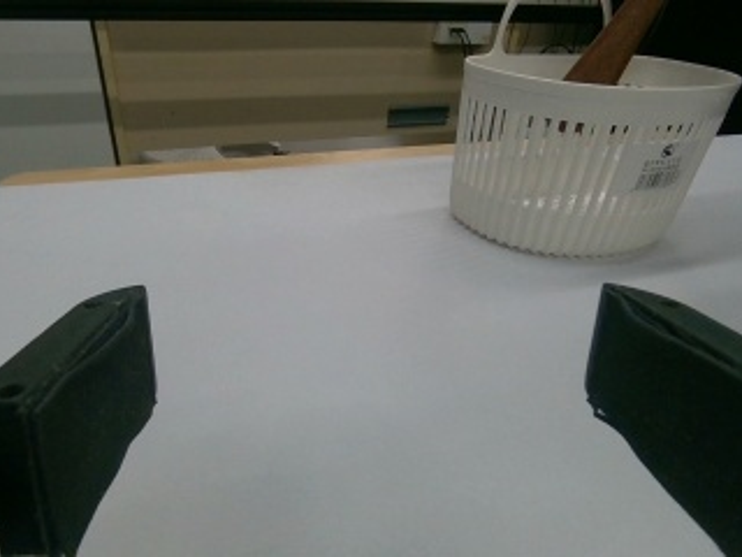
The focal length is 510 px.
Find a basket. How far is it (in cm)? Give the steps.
Pixel: (583, 158)
Edges: (463, 107), (689, 183)
Apparent size = sqrt((689 - 463)^2 + (183 - 107)^2) = 238 px
Physical size ≈ 13.9 cm
Depth = focal length * physical size / apparent size = 510 * 13.9 / 238 = 29.8 cm
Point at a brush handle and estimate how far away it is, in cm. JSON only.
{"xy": [615, 40], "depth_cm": 31.2}
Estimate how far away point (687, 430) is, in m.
0.074
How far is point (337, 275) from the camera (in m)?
0.285
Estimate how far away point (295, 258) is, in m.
0.300
